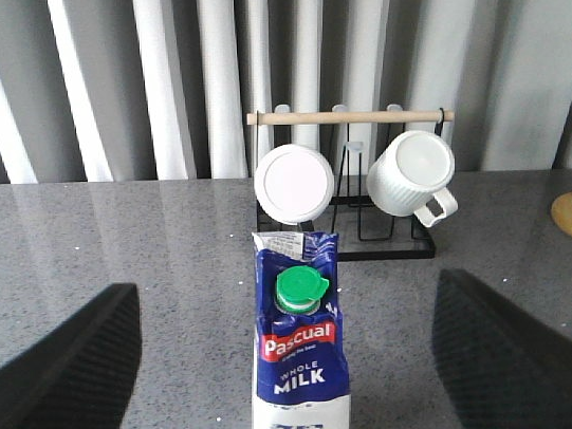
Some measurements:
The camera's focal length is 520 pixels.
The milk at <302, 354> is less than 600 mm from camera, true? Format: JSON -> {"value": true}
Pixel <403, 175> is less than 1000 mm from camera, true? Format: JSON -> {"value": true}
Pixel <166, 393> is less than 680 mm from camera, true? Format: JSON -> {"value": true}
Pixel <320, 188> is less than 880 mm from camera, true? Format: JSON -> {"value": true}
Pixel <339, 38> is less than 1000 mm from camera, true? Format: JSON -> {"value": true}
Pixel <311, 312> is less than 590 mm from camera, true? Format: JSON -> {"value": true}
